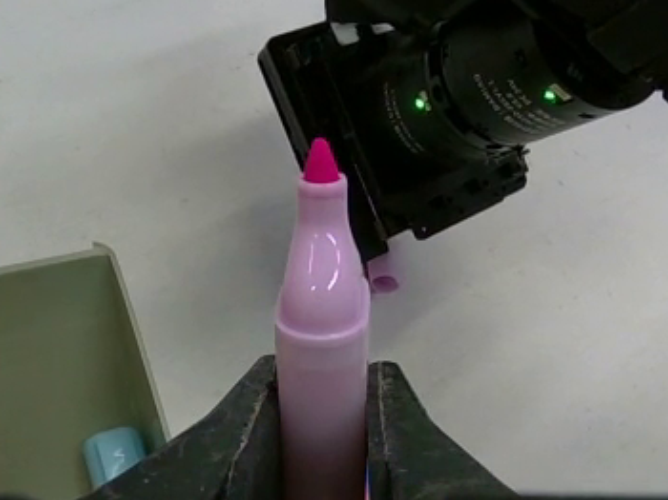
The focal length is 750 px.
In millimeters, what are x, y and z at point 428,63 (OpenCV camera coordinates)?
(33, -65, 267)

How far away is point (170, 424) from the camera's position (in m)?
0.353

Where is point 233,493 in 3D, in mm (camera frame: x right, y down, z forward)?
(-11, 27, 82)

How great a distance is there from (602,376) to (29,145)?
0.340m

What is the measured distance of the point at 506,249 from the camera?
0.444 m

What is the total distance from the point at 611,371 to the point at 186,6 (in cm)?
34.2

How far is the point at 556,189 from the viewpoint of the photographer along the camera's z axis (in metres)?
0.476

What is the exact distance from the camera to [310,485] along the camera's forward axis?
11.8cm

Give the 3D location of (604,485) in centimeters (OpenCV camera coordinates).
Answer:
(14.2, 12.4, 38.3)

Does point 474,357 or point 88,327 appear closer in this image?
point 88,327

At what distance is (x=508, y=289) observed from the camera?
0.431 m

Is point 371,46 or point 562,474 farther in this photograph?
point 562,474

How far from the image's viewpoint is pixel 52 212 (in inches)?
15.56

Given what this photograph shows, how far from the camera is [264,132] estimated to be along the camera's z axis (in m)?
0.449

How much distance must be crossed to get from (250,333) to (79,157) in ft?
0.450

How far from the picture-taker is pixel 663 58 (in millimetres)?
192

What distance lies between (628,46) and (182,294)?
26.0 cm

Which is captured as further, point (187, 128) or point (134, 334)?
point (187, 128)

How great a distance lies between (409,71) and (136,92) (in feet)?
0.720

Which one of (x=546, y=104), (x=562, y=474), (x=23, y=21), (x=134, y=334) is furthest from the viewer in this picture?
(x=23, y=21)

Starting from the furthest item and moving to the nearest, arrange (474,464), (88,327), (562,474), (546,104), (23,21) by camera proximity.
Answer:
(23,21) → (562,474) → (88,327) → (546,104) → (474,464)

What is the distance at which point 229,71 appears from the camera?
467mm

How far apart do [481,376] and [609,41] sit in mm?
240
